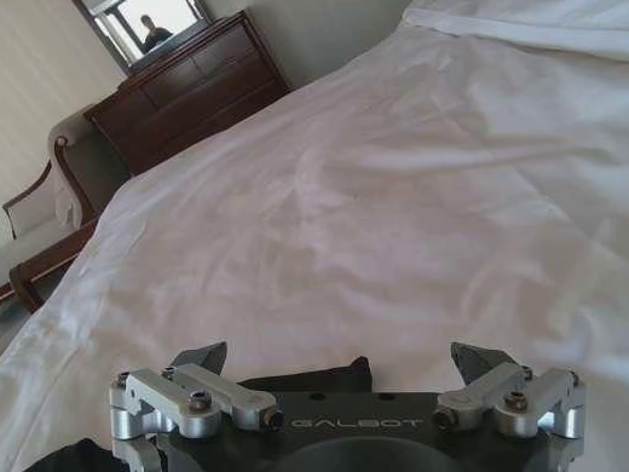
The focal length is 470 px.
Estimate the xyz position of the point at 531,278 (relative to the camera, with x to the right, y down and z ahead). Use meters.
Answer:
(0.179, 0.036, 0.388)

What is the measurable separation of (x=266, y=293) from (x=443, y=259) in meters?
0.22

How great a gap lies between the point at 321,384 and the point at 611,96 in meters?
0.42

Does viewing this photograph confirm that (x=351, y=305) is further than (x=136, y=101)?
No

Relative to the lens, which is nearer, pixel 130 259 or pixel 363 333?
pixel 363 333

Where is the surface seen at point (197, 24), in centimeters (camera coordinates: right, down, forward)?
(-76.8, -139.1, 313.3)

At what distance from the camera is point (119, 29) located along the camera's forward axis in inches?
122.91

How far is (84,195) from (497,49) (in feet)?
8.88

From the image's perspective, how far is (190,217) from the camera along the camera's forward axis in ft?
3.09

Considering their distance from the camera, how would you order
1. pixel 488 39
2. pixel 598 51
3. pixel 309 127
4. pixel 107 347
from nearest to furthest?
pixel 598 51 < pixel 107 347 < pixel 488 39 < pixel 309 127

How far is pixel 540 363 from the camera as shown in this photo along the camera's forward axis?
0.996 feet

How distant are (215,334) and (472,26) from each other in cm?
78.4

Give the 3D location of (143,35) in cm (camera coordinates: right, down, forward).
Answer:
(-113.4, -132.8, 315.0)

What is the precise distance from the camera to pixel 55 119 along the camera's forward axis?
3.38m

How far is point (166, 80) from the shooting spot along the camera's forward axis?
286.4 centimetres

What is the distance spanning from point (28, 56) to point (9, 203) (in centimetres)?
112.1

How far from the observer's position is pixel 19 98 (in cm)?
330.6

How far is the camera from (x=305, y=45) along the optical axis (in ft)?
10.72

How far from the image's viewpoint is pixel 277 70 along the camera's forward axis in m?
2.88

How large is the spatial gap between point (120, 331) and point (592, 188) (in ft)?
2.04

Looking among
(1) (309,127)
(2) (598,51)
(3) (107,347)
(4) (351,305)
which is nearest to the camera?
(4) (351,305)

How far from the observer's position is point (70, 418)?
21.70 inches
